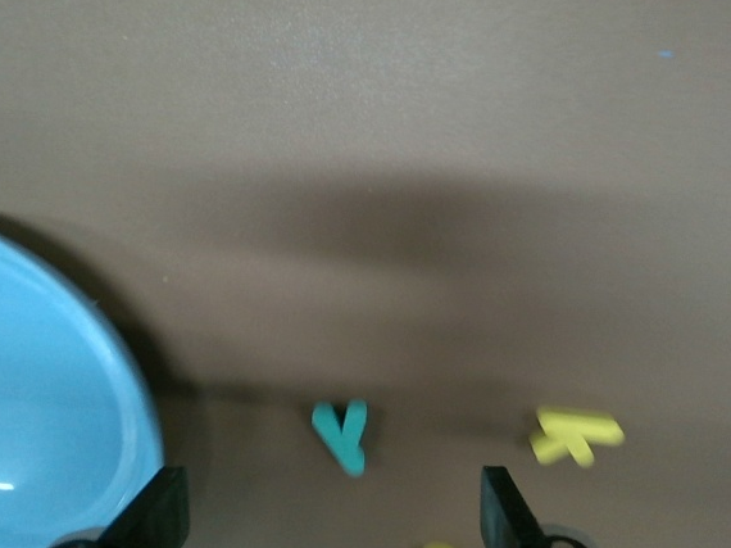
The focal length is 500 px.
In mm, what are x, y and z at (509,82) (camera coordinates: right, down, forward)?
(51, -68, 178)

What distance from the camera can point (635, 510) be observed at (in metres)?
0.223

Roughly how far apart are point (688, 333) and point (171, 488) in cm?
19.9

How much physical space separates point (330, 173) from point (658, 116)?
0.394ft

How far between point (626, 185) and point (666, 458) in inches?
4.88

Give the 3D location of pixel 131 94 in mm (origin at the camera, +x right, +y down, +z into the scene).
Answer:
(-87, -67, 186)

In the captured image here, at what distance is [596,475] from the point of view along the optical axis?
0.219 m

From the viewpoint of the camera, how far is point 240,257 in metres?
0.200

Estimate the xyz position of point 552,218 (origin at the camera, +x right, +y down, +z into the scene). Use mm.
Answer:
(71, -21, 190)

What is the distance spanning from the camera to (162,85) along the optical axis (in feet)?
0.605

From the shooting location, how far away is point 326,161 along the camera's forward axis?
18.9 centimetres

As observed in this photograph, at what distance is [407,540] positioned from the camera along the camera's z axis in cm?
23.5

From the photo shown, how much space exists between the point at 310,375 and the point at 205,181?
90mm

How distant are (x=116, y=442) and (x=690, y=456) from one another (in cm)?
25.5

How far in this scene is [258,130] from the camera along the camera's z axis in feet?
0.613

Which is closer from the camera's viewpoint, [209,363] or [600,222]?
[600,222]

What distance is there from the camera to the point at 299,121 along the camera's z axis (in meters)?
0.185

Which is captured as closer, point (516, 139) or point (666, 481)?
point (516, 139)

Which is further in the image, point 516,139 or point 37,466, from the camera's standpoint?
point 37,466

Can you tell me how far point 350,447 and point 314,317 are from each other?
6.1 cm

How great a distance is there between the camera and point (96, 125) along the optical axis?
0.189 meters
